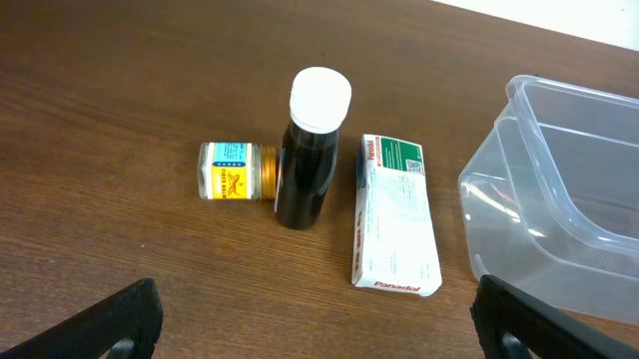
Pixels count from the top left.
Suppose the left side of the image were blacked out. Would the container at (549, 179) be hidden? Answer: No.
Assuming x increases rightward, does the container at (549, 179) have a smaller x-coordinate than the image's centre pixel? Answer: No.
